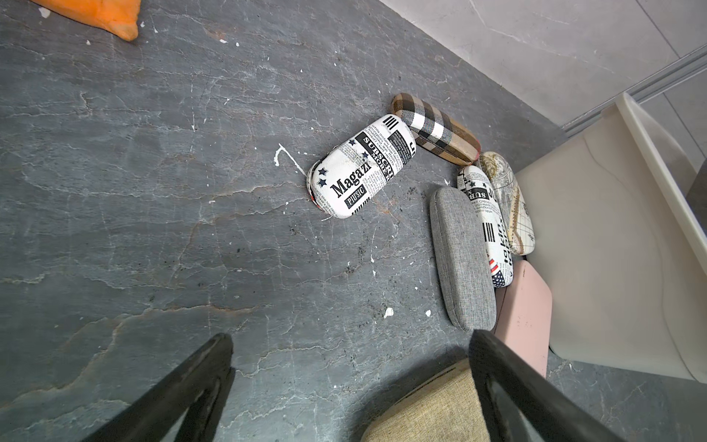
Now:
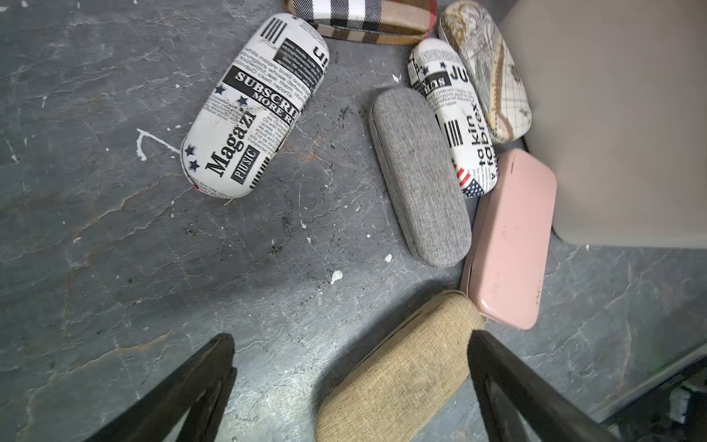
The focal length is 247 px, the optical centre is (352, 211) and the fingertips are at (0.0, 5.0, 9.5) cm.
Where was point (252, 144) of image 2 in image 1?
[364, 184]
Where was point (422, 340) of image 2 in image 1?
[460, 391]
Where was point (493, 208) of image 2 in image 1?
[510, 300]
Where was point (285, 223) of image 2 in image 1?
[360, 252]
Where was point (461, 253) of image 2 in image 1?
[490, 325]
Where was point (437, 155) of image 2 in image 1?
[478, 243]
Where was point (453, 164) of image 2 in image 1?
[486, 253]
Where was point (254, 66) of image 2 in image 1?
[376, 138]
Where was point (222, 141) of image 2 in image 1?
[347, 175]
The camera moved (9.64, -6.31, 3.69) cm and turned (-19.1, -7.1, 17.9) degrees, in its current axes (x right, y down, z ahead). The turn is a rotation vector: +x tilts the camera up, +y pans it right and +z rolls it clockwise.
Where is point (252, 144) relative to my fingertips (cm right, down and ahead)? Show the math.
Same point in image 1: (364, 184)
Lens distortion: small
With the camera's turn undone = (364, 184) rotated by (19.1, 7.1, -17.9) degrees = (374, 87)
Disparity in x = 374 − 252 = 122 px
Pixels from centre = 374 − 352 = 22 px
Depth = (focal length × move right − pixels from centre × move ahead) ÷ disparity = (247 × 9.64 − 22 × 3.69) ÷ 122 = (2381.08 − 81.18) ÷ 122 = 2299.9 ÷ 122 = 18.9 cm
Right of the camera ≈ -7.7 cm
Down from the camera ≈ -4.8 cm
Offset = (right, down, depth) − fingertips = (-7.7, -4.8, 18.9) − (0.0, 5.0, 9.5) = (-7.7, -9.8, 9.4) cm
Between the fingers? no
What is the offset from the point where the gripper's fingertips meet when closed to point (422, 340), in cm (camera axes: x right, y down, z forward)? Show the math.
Same point in image 1: (460, 391)
Lens distortion: small
With the camera's turn undone = (460, 391) rotated by (19.1, 7.1, -17.9) degrees = (515, 255)
Disparity in x = 515 − 422 = 93 px
Pixels from centre = 515 − 352 = 163 px
Depth = (focal length × move right − pixels from centre × move ahead) ÷ disparity = (247 × 9.64 − 163 × 3.69) ÷ 93 = (2381.08 − 601.47) ÷ 93 = 1779.61 ÷ 93 = 19.1 cm
Right of the camera ≈ 5.4 cm
Down from the camera ≈ 9.4 cm
Offset = (right, down, depth) − fingertips = (5.4, 9.4, 19.1) − (0.0, 5.0, 9.5) = (5.4, 4.4, 9.6) cm
Between the fingers? no
